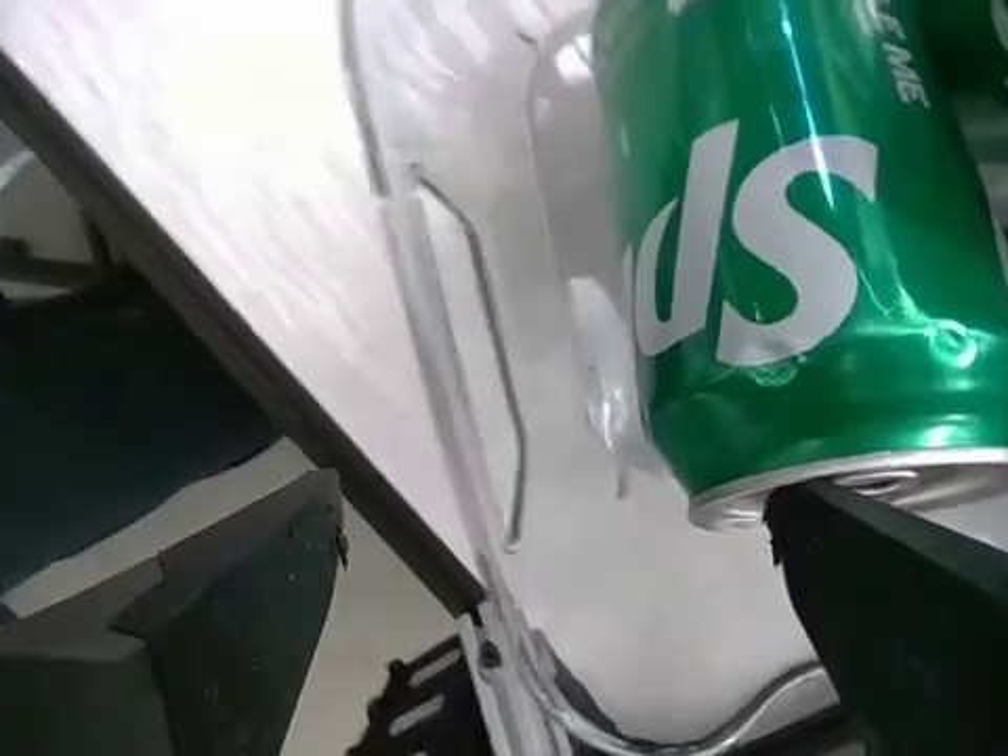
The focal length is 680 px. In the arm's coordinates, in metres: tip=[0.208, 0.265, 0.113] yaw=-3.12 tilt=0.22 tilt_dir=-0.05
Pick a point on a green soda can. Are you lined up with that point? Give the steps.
Green soda can: at (845, 355)
Going straight down, the gripper lands at: (616, 313)
Offset right in the image ~ 0.038 m
Offset up in the image ~ 0.025 m (as if seen from straight overhead; perspective puts the point's pixel below the landing spot)
Image right, in the arm's axes = (cos(yaw), sin(yaw)) = (cos(-3.12), sin(-3.12)) = (-1.000, -0.022)
Image up, in the arm's axes = (-sin(yaw), cos(yaw)) = (0.022, -1.000)
Move = offset right * image right + offset up * image up = 0.038 * (-1.000, -0.022) + 0.025 * (0.022, -1.000) = (-0.037, -0.026) m
Goal = tip + move = (0.208, 0.265) + (-0.037, -0.026) = (0.171, 0.239) m
Distance to move = sqrt((-0.037)**2 + (-0.026)**2) = 0.045 m
Lined up (within 0.02 m)? 0.045 >= 0.02, so no
